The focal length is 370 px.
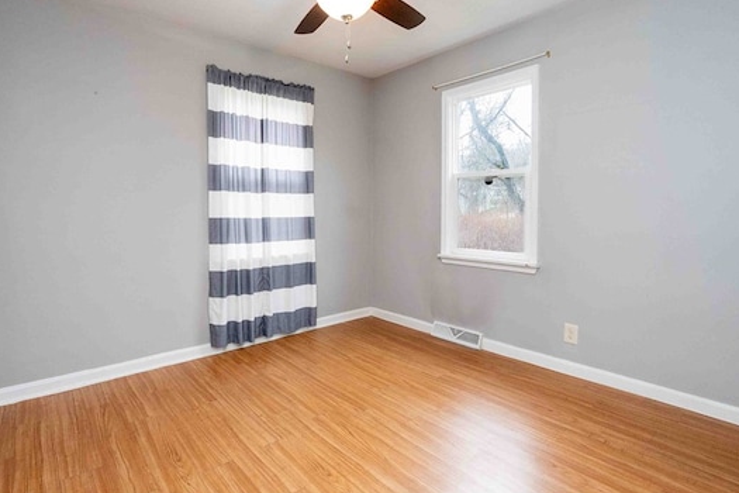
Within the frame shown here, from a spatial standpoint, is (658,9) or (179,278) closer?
(658,9)

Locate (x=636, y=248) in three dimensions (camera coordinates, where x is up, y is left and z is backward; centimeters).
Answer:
(-1, -169, -247)

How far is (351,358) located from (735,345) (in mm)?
2359

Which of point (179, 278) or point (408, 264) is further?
point (408, 264)

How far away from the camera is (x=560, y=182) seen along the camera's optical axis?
278 centimetres

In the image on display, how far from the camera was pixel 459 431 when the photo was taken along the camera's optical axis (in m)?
2.04

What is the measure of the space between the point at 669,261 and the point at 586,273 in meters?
0.46

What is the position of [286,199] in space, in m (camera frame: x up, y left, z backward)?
(0.44, 0.78, -3.43)

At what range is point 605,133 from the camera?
256cm

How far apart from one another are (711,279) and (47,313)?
405 centimetres

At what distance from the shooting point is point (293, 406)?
2272 millimetres

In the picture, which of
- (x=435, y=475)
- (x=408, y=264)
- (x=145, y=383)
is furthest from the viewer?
(x=408, y=264)

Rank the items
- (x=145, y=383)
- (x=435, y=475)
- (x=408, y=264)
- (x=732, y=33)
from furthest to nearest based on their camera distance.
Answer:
(x=408, y=264) > (x=145, y=383) > (x=732, y=33) > (x=435, y=475)

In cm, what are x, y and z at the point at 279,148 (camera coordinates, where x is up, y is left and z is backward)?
(88, 82, -334)

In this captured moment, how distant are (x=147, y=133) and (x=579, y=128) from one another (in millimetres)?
3095

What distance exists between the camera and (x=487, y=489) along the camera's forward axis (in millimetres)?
1620

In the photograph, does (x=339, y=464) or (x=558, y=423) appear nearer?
(x=339, y=464)

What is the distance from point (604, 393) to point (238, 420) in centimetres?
230

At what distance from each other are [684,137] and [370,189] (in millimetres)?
2661

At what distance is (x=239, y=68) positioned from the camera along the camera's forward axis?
3123mm

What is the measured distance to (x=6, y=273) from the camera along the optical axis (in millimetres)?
2193

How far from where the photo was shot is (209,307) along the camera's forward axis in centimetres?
303

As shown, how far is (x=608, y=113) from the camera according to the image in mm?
2542
